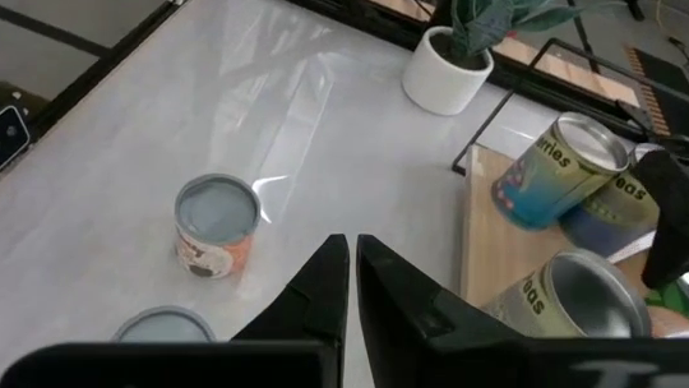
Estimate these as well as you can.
**The spot at (x=156, y=244) and the spot at (x=319, y=49): which is further from the camera?**
spot at (x=319, y=49)

**How far does the spot at (x=79, y=225) lie from the point of view of this shot (millimetres)?**
324

**Work out how far the spot at (x=319, y=287) is from the camera's viewpoint. Give it in millimetres.**
75

